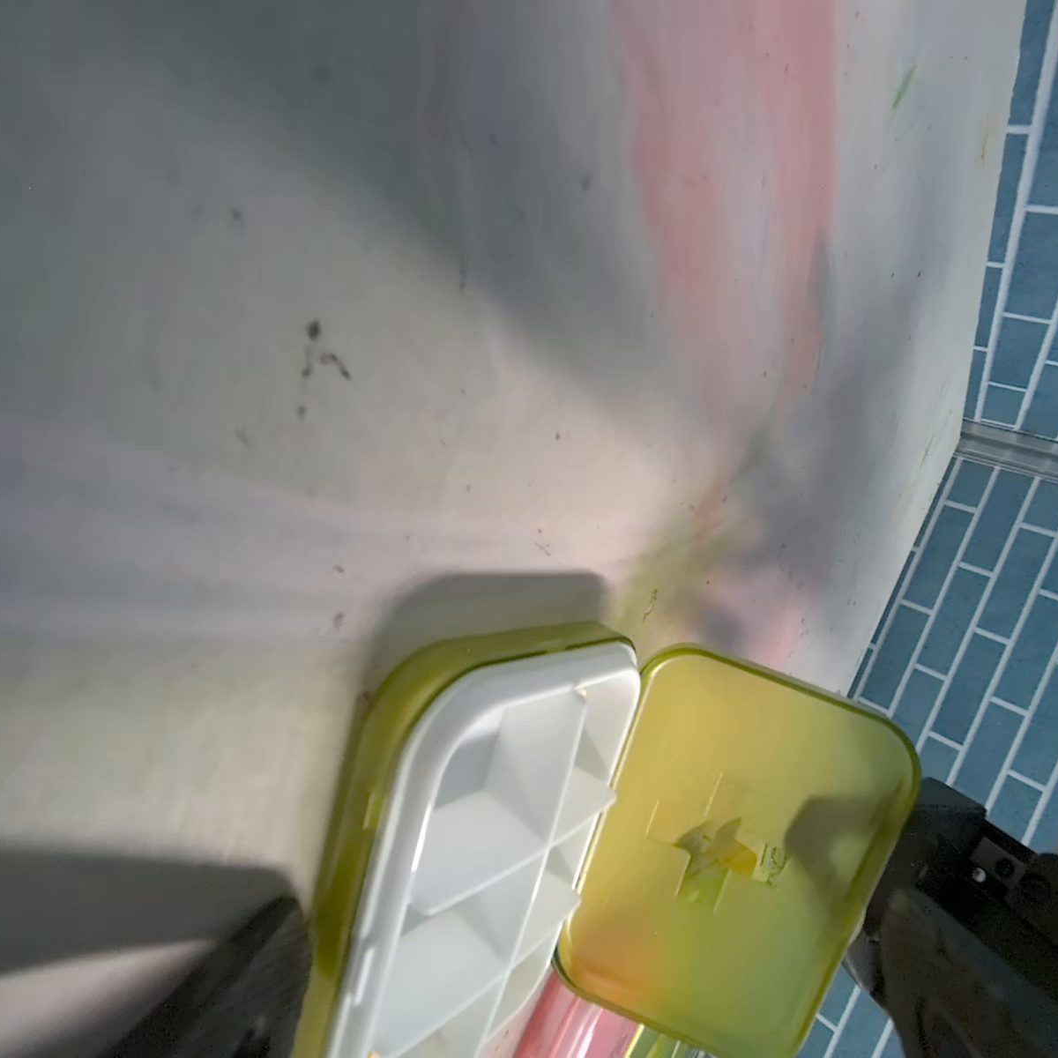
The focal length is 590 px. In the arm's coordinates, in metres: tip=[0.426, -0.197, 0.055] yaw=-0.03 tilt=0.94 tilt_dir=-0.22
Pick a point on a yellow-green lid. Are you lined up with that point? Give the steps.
Yellow-green lid: at (764, 780)
Where the gripper would land, going straight down: (434, 773)
Gap right in the picture: about 0.063 m
Gap up in the picture: about -0.034 m
Picture right, in the arm's axes = (cos(yaw), sin(yaw)) = (cos(-0.03), sin(-0.03)) = (1.000, -0.030)
Picture up, in the arm's axes = (-sin(yaw), cos(yaw)) = (0.030, 1.000)
Move = gap right * picture right + gap up * picture up = 0.063 * (1.000, -0.030) + (-0.034) * (0.030, 1.000) = (0.062, -0.036) m
Target = tip + move = (0.426, -0.197) + (0.062, -0.036) = (0.488, -0.233) m
Length of the move = sqrt(0.062^2 + (-0.036)^2) = 0.072 m
Lined up (within 0.02 m)? 0.072 >= 0.02, so no
